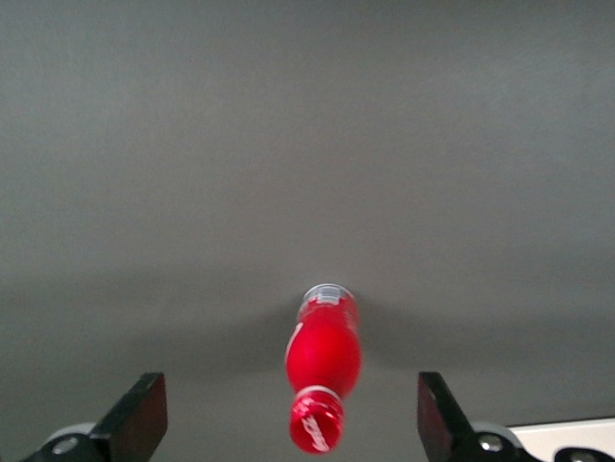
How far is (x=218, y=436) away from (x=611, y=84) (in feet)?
1.559

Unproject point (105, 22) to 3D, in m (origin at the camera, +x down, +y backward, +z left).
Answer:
(-0.179, -0.369, 0.174)

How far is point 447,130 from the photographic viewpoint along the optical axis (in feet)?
1.200

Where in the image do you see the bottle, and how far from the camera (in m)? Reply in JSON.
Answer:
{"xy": [325, 356], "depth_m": 0.261}

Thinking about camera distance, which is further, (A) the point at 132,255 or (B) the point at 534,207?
(A) the point at 132,255

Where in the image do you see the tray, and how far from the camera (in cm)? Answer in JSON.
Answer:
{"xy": [589, 429], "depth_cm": 39.1}

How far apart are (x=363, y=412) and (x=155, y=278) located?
0.232 metres

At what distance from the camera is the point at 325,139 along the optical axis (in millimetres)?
372

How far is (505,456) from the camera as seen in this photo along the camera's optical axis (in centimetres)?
8.9

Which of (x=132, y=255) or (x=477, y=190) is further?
(x=132, y=255)

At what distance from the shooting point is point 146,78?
1.225 feet

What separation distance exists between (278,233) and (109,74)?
0.664ft

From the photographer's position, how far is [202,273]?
1.293 ft

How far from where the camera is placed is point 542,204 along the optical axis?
370 mm

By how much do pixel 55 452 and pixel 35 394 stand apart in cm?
40.2

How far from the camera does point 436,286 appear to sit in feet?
1.261

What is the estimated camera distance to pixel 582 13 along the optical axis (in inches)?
13.69

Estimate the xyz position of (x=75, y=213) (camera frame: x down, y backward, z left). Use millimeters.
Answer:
(-16, -393, 212)

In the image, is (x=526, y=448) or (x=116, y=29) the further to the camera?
(x=526, y=448)
